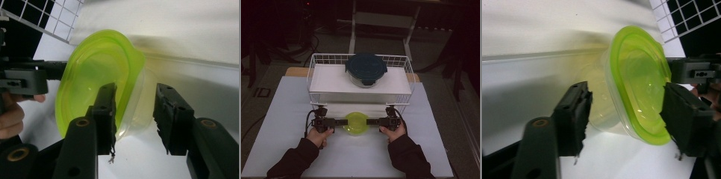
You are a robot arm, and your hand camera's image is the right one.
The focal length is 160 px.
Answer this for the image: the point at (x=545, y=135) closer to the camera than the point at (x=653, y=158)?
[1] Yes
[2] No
1
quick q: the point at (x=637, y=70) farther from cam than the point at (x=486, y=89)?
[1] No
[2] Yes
2
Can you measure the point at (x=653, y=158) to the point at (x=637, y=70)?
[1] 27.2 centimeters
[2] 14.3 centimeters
2
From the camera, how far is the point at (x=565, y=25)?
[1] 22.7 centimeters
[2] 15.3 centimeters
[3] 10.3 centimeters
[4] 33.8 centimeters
2
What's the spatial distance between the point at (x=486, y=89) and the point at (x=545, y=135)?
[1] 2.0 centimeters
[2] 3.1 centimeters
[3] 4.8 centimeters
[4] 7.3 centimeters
4
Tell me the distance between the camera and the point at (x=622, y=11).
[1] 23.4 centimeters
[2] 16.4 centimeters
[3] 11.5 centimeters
1
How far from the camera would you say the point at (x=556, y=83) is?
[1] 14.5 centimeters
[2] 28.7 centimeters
1
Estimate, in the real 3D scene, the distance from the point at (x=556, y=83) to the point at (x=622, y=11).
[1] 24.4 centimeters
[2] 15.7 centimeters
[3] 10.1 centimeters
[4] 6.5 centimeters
2
